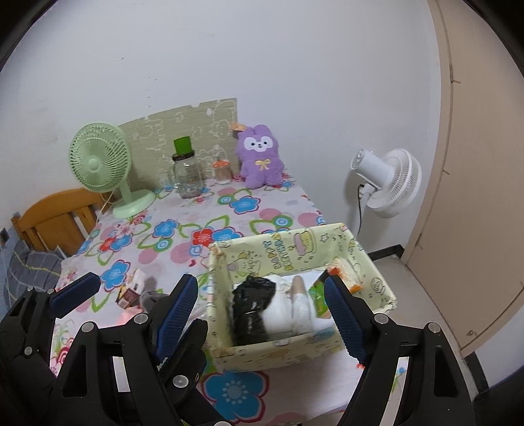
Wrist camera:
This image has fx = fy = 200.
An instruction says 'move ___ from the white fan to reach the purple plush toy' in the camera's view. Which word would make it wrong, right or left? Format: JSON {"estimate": "right"}
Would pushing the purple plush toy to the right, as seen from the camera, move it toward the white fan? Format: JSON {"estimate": "yes"}
